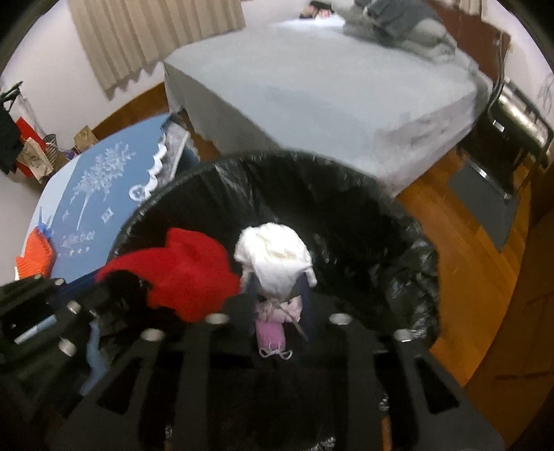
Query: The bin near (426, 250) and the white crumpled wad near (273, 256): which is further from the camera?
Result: The bin
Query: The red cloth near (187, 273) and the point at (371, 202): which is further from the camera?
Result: The point at (371, 202)
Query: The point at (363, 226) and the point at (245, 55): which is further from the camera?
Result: The point at (245, 55)
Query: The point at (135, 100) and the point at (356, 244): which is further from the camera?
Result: The point at (135, 100)
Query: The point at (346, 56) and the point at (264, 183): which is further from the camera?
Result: The point at (346, 56)
